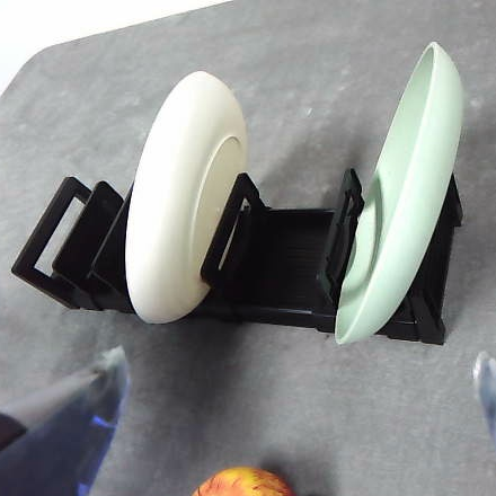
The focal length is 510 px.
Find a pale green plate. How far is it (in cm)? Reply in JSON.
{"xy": [409, 186], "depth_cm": 24.7}
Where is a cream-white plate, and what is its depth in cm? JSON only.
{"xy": [185, 207], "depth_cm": 33.0}
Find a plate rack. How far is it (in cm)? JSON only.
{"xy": [275, 265], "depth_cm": 46.9}
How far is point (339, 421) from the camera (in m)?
0.374
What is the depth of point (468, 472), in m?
0.325
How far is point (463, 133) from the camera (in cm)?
46.6
